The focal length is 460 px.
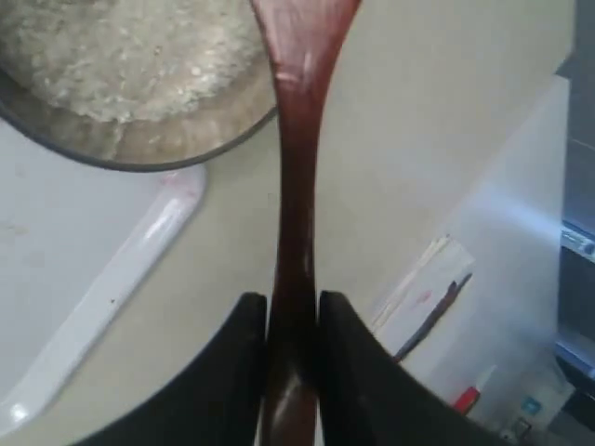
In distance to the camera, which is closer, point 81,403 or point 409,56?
point 81,403

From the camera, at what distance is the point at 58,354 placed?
25.5cm

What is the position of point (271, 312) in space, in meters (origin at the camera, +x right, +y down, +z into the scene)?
(-0.006, 0.024, 0.103)

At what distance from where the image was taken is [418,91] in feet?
1.203

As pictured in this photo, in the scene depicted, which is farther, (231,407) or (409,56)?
(409,56)

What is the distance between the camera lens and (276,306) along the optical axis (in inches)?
4.00

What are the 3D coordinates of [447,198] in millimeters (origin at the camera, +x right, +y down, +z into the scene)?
(164, -6, 500)

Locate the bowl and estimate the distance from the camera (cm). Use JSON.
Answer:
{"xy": [139, 153], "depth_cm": 16.7}

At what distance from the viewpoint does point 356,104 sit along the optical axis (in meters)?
0.325

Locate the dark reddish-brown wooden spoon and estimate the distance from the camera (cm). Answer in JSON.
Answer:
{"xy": [296, 187], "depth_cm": 9.8}

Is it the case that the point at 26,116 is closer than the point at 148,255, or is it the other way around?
the point at 26,116

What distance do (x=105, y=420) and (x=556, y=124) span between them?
0.602 meters

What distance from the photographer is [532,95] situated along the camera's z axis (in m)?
0.511

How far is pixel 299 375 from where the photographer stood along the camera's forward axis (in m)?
0.102

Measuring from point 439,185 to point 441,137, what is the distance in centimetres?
6.4

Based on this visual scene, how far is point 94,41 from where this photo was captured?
0.515ft

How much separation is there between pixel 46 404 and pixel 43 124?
19.8 centimetres

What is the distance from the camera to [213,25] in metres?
0.182

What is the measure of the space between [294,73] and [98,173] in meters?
0.158
